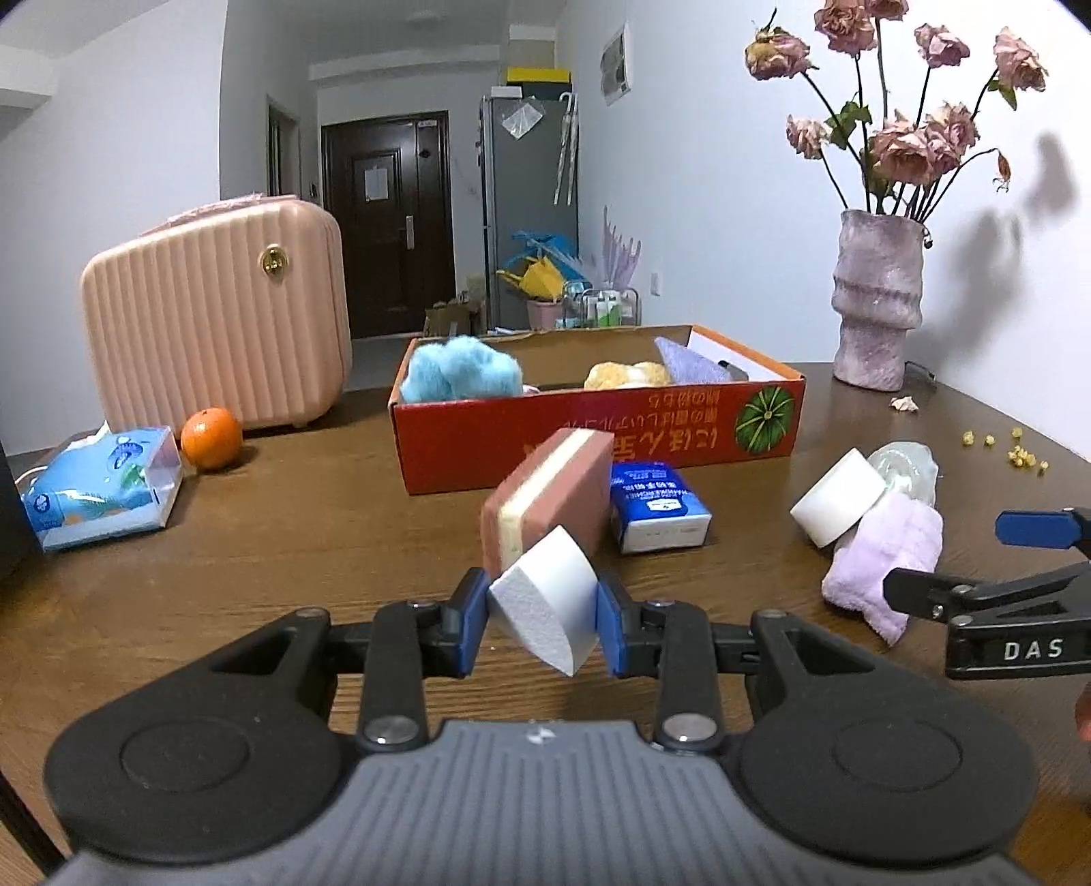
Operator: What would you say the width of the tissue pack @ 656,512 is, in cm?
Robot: 5.6 cm.
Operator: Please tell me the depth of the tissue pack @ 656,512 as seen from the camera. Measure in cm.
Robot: 28.6 cm.
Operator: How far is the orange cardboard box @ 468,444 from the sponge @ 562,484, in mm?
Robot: 137 mm.
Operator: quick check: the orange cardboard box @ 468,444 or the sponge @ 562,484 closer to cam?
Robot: The sponge.
